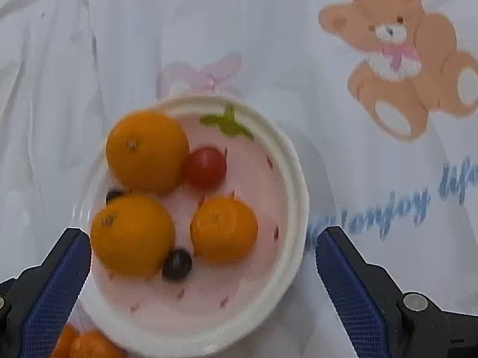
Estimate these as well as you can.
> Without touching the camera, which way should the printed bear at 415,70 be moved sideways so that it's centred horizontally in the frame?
left
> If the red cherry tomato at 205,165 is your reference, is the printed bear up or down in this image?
up
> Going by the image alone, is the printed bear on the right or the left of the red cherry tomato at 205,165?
right
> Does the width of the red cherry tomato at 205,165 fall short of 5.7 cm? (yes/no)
yes
